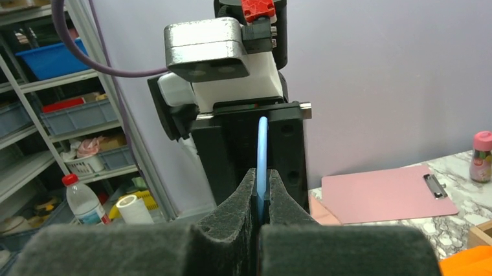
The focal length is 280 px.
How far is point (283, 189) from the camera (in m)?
0.11
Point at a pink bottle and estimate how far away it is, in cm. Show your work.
Position in the image: (481, 168)
Endpoints: (480, 182), (484, 131)
Span in the image = √((484 - 480)² + (182 - 131)²) = 51 px
Real span ≈ 13.1 cm
Distance = focal length · real span / span in the image = 280 · 13.1 / 51 = 71.9 cm
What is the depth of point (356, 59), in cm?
75.1
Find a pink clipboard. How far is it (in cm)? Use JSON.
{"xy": [384, 195], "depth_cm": 74.3}
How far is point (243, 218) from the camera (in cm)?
8.3
